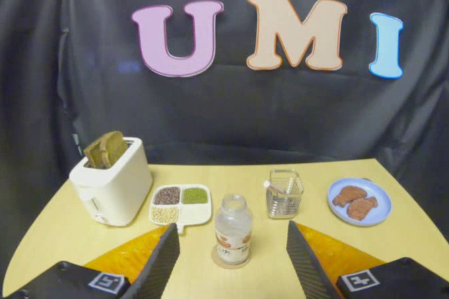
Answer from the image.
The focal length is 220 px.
(1) What width must the gripper clear to close on the bottle at column 233, row 228?
Solution: 0.055 meters
(2) What's the camera's distance to the white divided dish at column 180, row 205?
Solution: 0.482 meters
(3) the light blue plate at column 375, row 216 vs the cream toaster at column 112, row 188, which is further away
Solution: The light blue plate
(4) Tell me how far it is between the cream toaster at column 112, row 188 and the white divided dish at column 180, row 205.
Solution: 0.169 meters
